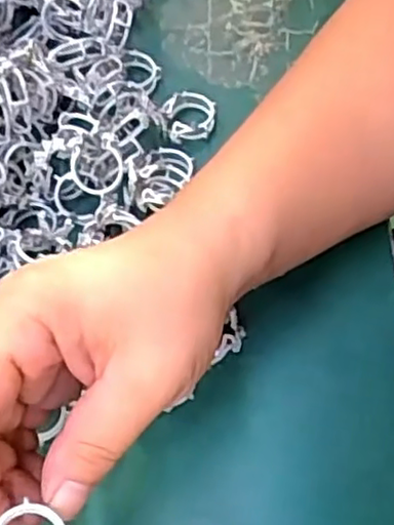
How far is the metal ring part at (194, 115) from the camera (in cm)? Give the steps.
Endpoints: (160, 110), (215, 110)
Actual span ≈ 2.9 cm
Apparent span = 215 − 160 = 55 px
Focal length ≈ 670 px
Distance from the camera = focal length × actual span / apparent span = 670 × 2.9 / 55 = 35.3 cm
